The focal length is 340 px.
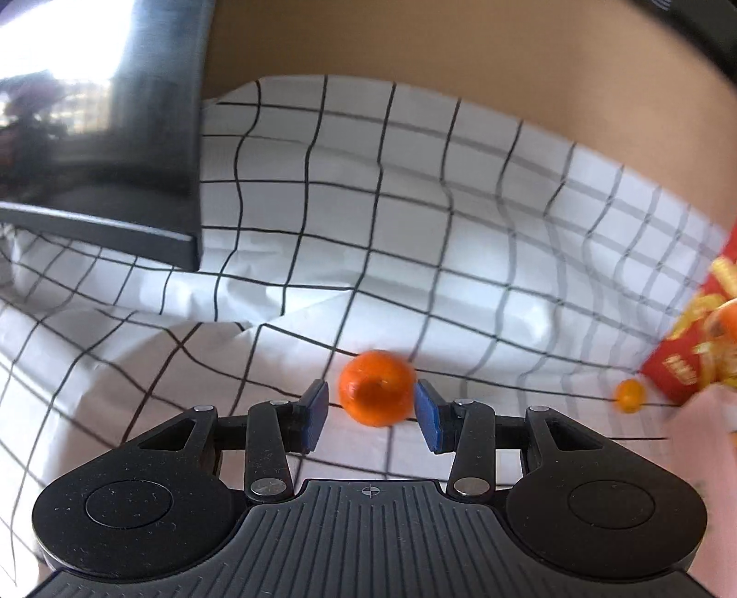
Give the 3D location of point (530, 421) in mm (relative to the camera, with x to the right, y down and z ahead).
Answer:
(44, 32, 82)

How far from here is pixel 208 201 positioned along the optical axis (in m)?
0.221

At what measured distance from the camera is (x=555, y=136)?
8.23 inches

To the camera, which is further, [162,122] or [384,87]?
[384,87]

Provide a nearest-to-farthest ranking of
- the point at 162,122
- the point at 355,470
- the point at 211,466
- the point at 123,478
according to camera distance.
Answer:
the point at 123,478
the point at 211,466
the point at 162,122
the point at 355,470

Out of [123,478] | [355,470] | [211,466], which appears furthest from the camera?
[355,470]

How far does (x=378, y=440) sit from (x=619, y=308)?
0.236 meters

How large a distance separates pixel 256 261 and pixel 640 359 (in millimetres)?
356

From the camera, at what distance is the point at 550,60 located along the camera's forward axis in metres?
0.174

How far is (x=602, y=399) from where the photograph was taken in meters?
0.237

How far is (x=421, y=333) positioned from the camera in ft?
0.693

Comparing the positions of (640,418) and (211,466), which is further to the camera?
(640,418)

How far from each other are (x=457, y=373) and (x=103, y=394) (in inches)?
8.44

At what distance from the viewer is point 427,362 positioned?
217 mm

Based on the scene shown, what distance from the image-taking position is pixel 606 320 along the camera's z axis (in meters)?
0.237

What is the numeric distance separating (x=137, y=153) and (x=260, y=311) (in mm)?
127

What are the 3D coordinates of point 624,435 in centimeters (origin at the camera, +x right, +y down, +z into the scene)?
(21.1, 10.9, 21.1)

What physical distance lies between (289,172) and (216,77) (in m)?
0.112

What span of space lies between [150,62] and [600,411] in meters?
0.361

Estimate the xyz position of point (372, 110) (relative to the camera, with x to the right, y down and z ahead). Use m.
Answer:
(0.003, -0.139, 0.220)

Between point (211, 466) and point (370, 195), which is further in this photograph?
point (370, 195)

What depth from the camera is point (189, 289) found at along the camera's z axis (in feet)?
0.715

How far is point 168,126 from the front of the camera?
105 mm
